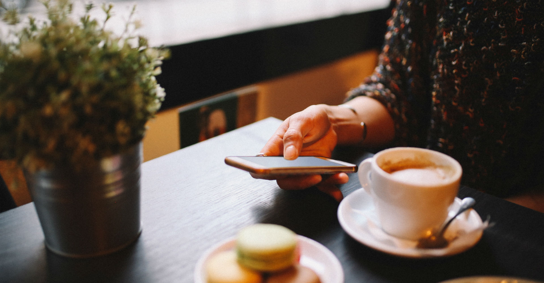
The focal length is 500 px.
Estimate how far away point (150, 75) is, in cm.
45.3
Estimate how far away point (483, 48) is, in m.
0.777
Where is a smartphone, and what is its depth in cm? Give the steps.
Pixel: (290, 165)
Endpoints: (224, 162), (356, 168)
Size in the image = √((356 − 224)² + (168 − 162)²) = 132 px
Real size ≈ 14.1 cm
Distance from the camera = focal length × real size / size in the image = 500 × 14.1 / 132 = 53.4 cm
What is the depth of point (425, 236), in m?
0.473
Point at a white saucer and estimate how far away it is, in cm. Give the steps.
Pixel: (383, 242)
Endpoints: (339, 220), (479, 239)
Size in the image = √((479 − 339)² + (239 − 220)²) = 141 px
Real size ≈ 14.0 cm
Distance from the camera = focal length × real size / size in the image = 500 × 14.0 / 141 = 49.6 cm
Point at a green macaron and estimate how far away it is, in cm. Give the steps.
Pixel: (266, 247)
Endpoints: (236, 245), (296, 249)
Size in the image = √((296 − 236)² + (249 − 245)²) = 60 px
Real size ≈ 4.7 cm
Distance from the camera = focal length × real size / size in the image = 500 × 4.7 / 60 = 39.2 cm
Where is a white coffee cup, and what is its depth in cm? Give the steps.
Pixel: (410, 188)
Endpoints: (359, 178), (454, 198)
Size in the image = √((454 − 359)² + (198 − 178)²) = 97 px
Real size ≈ 9.2 cm
Distance from the camera = focal length × real size / size in the image = 500 × 9.2 / 97 = 47.4 cm
